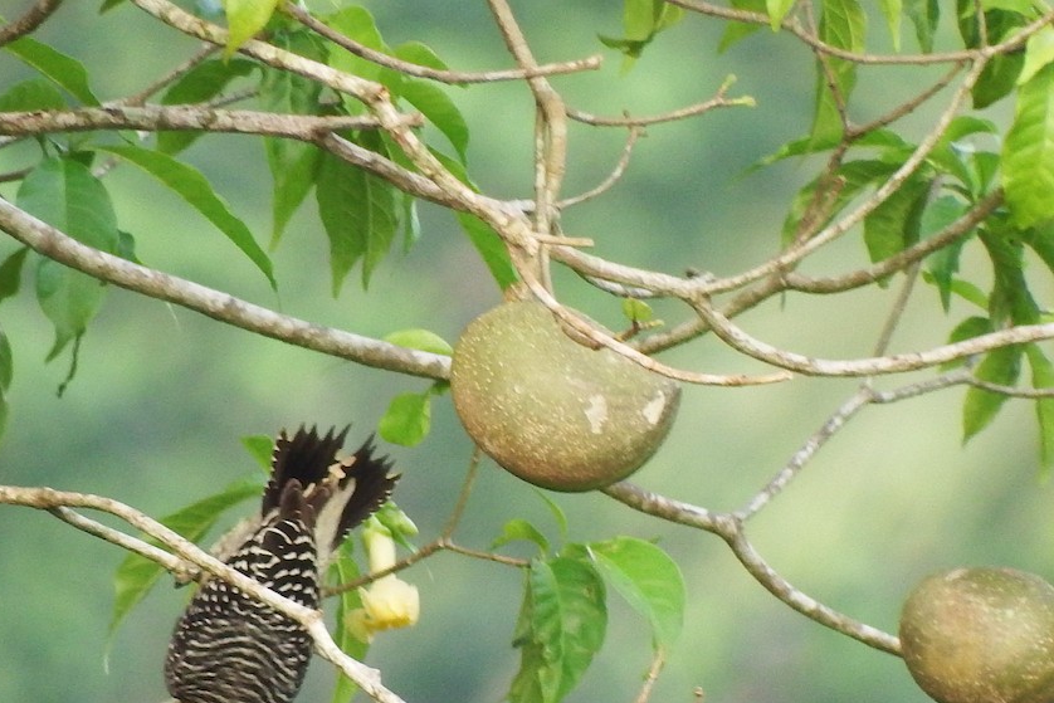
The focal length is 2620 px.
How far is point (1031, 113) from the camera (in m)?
0.951
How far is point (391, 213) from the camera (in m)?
1.096
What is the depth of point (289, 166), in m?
1.096
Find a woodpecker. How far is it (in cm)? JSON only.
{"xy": [245, 631], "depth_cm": 144.1}
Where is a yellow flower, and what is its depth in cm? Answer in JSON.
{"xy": [384, 590], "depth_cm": 121.5}
